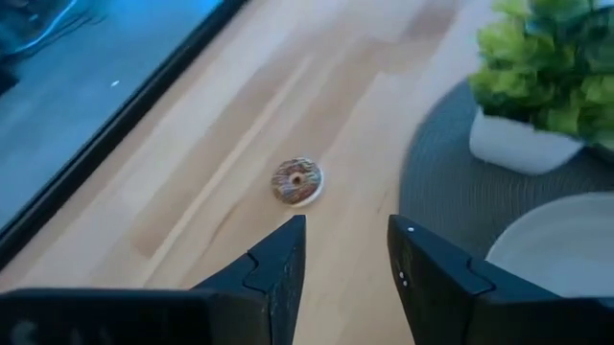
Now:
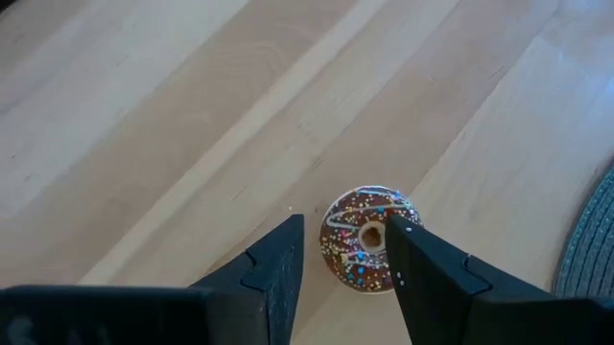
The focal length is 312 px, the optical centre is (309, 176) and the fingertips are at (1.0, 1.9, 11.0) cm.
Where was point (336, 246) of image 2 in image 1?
[276, 184]
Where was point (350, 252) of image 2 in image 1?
[283, 185]
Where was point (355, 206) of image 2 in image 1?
[285, 165]
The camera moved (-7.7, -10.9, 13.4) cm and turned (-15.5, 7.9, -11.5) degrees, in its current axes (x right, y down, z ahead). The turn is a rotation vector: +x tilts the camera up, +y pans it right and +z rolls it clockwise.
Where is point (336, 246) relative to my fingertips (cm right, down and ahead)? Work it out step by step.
Same point in image 1: (276, 184)
Lens distortion: small
Without the rotation = (276, 184) rotated by (15.5, -7.9, 11.5) degrees = (238, 86)
Disparity in y = 86 - 246 = -160 px
Pixels from centre = 86 - 176 = -90 px
Depth = (focal length × move down - pixels from centre × move ahead) / disparity = (312 × (-10.9) - (-90) × 13.4) / (-160) = (-3400.8 - (-1206)) / (-160) = -2194.8 / (-160) = 13.7 cm
Right of the camera = (x - centre x) × depth / focal length = (336 - 309) × 13.7 / 312 = 1.2 cm
Down from the camera = (y - centre y) × depth / focal length = (246 - 176) × 13.7 / 312 = 3.1 cm
Offset = (right, down, depth) - fingertips = (1.2, 3.1, 13.7) - (1.0, 1.9, 11.0) = (0.2, 1.2, 2.7) cm
Between the fingers? no
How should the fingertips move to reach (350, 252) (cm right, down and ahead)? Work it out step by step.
Same point in image 1: (283, 185)
Lens distortion: small
Without the rotation = (283, 185) rotated by (15.5, -7.9, 11.5) degrees = (245, 89)
Disparity in y = 89 - 252 = -163 px
Pixels from centre = 89 - 176 = -87 px
Depth = (focal length × move down - pixels from centre × move ahead) / disparity = (312 × (-10.9) - (-87) × 13.4) / (-163) = (-3400.8 - (-1165.8)) / (-163) = -2235 / (-163) = 13.7 cm
Right of the camera = (x - centre x) × depth / focal length = (350 - 309) × 13.7 / 312 = 1.8 cm
Down from the camera = (y - centre y) × depth / focal length = (252 - 176) × 13.7 / 312 = 3.3 cm
Offset = (right, down, depth) - fingertips = (1.8, 3.3, 13.7) - (1.0, 1.9, 11.0) = (0.8, 1.4, 2.7) cm
Between the fingers? no
